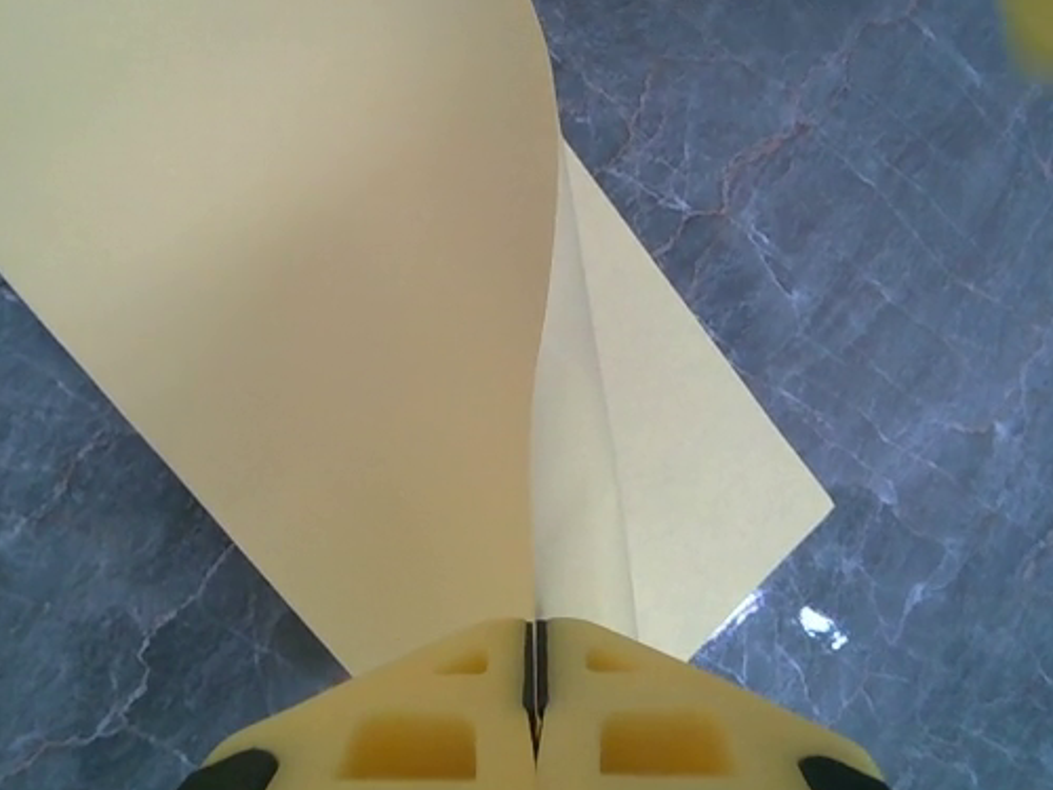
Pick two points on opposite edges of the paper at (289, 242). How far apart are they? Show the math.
Physical size ~ 10.3 cm
Opposite edges: (110, 394), (539, 30)
Size in the image = sqrt((539 - 110)**2 + (394 - 30)**2) = 563 px
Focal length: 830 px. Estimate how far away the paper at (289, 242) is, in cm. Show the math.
Distance = focal length * physical size / size in the image = 830 * 10.3 / 563 = 15.2 cm
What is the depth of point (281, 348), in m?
0.139
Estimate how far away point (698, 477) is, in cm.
16.0
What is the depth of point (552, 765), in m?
0.061
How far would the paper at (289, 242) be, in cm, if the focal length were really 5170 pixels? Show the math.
Distance = focal length * physical size / size in the image = 5170 * 10.3 / 563 = 94.6 cm
